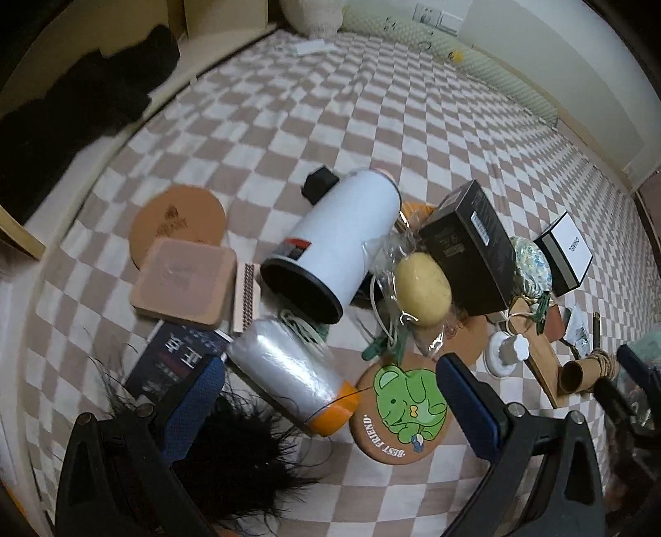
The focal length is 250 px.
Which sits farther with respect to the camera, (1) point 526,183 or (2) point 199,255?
(1) point 526,183

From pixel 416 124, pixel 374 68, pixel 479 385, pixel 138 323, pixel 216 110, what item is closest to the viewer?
pixel 479 385

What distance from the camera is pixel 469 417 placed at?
2.91 inches

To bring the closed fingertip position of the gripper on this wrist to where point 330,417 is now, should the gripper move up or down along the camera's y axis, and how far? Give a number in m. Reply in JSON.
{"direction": "down", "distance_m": 0.047}

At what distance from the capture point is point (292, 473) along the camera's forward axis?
5.89 inches

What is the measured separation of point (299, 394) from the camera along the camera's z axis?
0.14m

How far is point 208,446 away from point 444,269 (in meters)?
0.23

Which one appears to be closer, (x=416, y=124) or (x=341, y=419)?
(x=341, y=419)

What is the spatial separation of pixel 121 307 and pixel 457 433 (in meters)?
0.32

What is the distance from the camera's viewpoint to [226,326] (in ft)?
0.56

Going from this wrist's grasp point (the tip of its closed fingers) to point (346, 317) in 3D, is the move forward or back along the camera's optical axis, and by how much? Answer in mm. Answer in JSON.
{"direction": "forward", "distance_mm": 78}

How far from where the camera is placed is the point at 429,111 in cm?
36.2

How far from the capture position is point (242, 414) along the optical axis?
158 mm

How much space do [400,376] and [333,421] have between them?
0.251 feet

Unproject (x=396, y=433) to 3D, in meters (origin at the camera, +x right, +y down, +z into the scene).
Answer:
(0.055, 0.119, 0.171)

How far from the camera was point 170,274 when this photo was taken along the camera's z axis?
160 millimetres

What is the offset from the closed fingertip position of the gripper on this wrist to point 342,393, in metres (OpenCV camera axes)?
(0.009, 0.034, 0.018)

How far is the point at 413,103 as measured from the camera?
14.18 inches

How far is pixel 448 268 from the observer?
203 millimetres

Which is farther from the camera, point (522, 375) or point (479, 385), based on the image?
point (522, 375)

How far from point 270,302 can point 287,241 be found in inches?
2.19

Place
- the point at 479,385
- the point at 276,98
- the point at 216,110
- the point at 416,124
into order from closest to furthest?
1. the point at 479,385
2. the point at 216,110
3. the point at 276,98
4. the point at 416,124

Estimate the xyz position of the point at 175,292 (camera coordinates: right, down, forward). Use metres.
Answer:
(-0.107, 0.007, 0.156)

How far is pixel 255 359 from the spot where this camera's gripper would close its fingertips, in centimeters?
4.8

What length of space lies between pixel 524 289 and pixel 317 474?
0.29 meters

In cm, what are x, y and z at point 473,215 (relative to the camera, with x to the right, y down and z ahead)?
(12.2, -5.7, 18.2)

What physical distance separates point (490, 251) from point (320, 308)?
150 millimetres
